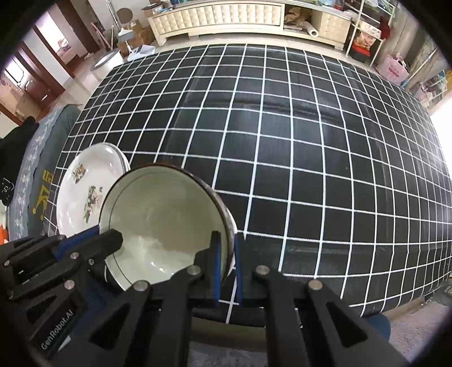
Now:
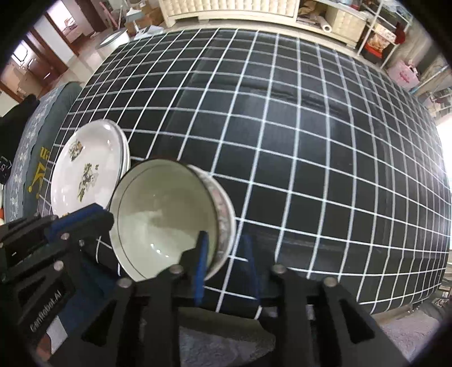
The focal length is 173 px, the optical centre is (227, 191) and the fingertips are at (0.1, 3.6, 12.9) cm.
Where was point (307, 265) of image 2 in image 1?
[312, 270]
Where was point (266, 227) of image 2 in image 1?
[269, 237]
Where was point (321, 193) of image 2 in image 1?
[321, 199]
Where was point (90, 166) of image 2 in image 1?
[94, 188]
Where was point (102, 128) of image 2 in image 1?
[104, 151]
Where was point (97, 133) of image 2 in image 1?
[99, 156]
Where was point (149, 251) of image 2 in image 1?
[150, 270]
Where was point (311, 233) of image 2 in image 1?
[314, 239]
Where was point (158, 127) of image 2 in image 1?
[158, 147]
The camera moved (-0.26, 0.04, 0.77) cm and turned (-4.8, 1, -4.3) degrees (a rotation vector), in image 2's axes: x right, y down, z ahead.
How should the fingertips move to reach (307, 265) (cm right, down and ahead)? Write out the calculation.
Same point in image 1: (312, 270)
Lens distortion: too large to triangulate
Estimated depth ~ 18.6 cm
Right of the camera ~ 10.0 cm
Down from the camera ~ 9.2 cm
From the fingertips = (right, down, depth) - fingertips = (10.0, 9.2, 18.6) - (0.1, 3.6, 12.9) = (9.9, 5.6, 5.7) cm
Between the fingers? no
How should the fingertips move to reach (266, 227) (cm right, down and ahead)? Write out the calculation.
Same point in image 1: (269, 237)
Lens distortion: small
Corrected for the turn = (269, 237) rotated by (4.8, -1, 4.3) degrees = (262, 224)
Shift in x = 262 - 266 = -4 px, too small to triangulate
Estimated depth ~ 20.0 cm
Right of the camera ~ 4.7 cm
Down from the camera ~ 4.2 cm
From the fingertips = (right, down, depth) - fingertips = (4.7, 4.2, 20.0) - (0.1, 3.6, 12.9) = (4.6, 0.6, 7.1) cm
Between the fingers? no
